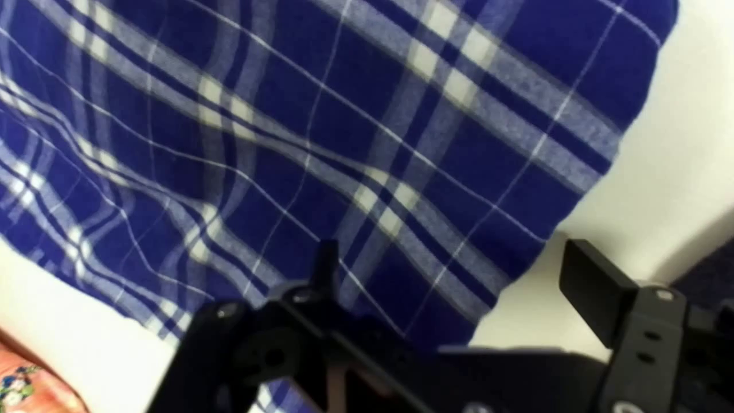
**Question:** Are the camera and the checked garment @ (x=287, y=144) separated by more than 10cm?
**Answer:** yes

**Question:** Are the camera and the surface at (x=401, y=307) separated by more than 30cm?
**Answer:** no

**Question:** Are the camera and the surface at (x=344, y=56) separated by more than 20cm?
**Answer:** no

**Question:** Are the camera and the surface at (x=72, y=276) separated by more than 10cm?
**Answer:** yes

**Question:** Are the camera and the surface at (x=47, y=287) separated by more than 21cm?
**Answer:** yes

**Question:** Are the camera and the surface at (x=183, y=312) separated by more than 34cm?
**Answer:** no

